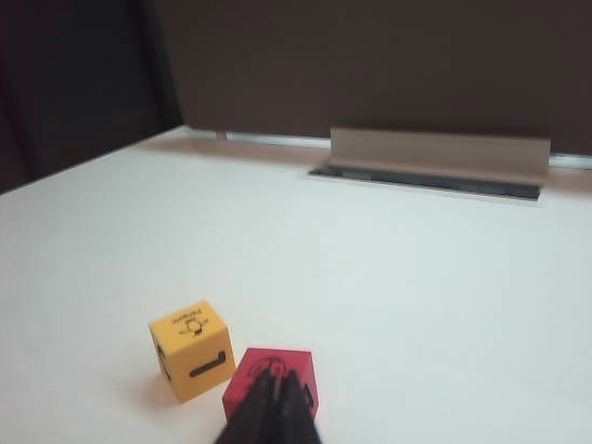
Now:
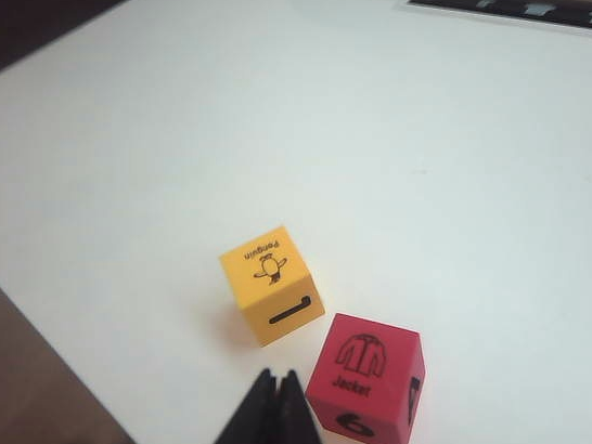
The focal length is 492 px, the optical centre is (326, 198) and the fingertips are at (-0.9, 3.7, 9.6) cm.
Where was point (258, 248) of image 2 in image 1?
[183, 315]
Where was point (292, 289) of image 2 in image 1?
[212, 340]
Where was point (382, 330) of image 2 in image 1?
[283, 353]
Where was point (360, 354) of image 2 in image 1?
[266, 368]
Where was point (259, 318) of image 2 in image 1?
[181, 370]
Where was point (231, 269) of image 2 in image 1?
[159, 330]
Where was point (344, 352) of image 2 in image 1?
[254, 369]
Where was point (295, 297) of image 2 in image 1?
[213, 349]
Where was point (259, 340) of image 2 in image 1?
[178, 399]
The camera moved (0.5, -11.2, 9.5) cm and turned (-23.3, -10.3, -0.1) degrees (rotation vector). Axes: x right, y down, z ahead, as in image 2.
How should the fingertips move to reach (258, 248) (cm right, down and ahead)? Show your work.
Same point in image 1: (183, 315)
Lens distortion: small
With the camera's turn undone = (183, 315) rotated by (23.3, 10.3, 0.1) degrees = (277, 111)
Disparity in y = 111 - 248 = -137 px
Pixels from centre = 111 - 198 = -87 px
Depth = (focal length * move down - pixels from centre * move ahead) / disparity = (492 * (-11.2) - (-87) * 9.5) / (-137) = (-5510.4 - (-826.5)) / (-137) = -4683.9 / (-137) = 34.2 cm
Right of the camera = (x - centre x) * depth / focal length = (258 - 326) * 34.2 / 492 = -4.7 cm
Down from the camera = (y - centre y) * depth / focal length = (248 - 198) * 34.2 / 492 = 3.5 cm
From the fingertips = (right, down, depth) - fingertips = (-4.7, 3.5, 34.2) - (-0.9, 3.7, 9.6) = (-3.8, -0.2, 24.6) cm
If I closed now, would that point be between the fingertips? no
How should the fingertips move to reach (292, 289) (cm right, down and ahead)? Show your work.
Same point in image 1: (212, 340)
Lens distortion: small
With the camera's turn undone = (212, 340) rotated by (23.3, 10.3, 0.1) degrees = (306, 134)
Disparity in y = 134 - 289 = -155 px
Pixels from centre = 134 - 198 = -64 px
Depth = (focal length * move down - pixels from centre * move ahead) / disparity = (492 * (-11.2) - (-64) * 9.5) / (-155) = (-5510.4 - (-608)) / (-155) = -4902.4 / (-155) = 31.6 cm
Right of the camera = (x - centre x) * depth / focal length = (292 - 326) * 31.6 / 492 = -2.2 cm
Down from the camera = (y - centre y) * depth / focal length = (289 - 198) * 31.6 / 492 = 5.8 cm
From the fingertips = (right, down, depth) - fingertips = (-2.2, 5.8, 31.6) - (-0.9, 3.7, 9.6) = (-1.3, 2.1, 22.0) cm
If I closed now, would that point be between the fingertips? no
